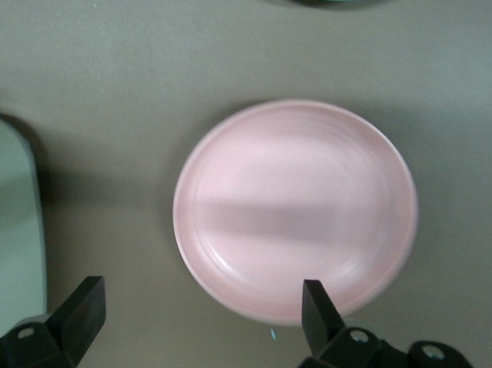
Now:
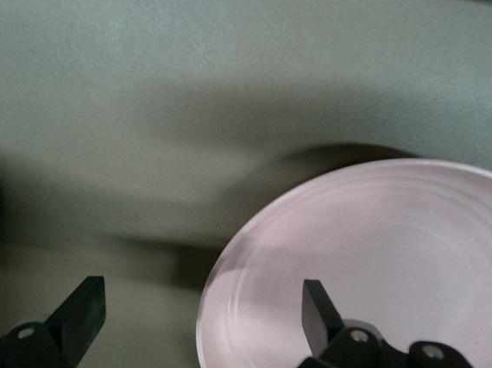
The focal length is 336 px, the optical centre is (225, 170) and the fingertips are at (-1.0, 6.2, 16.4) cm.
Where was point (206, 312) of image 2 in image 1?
[182, 238]
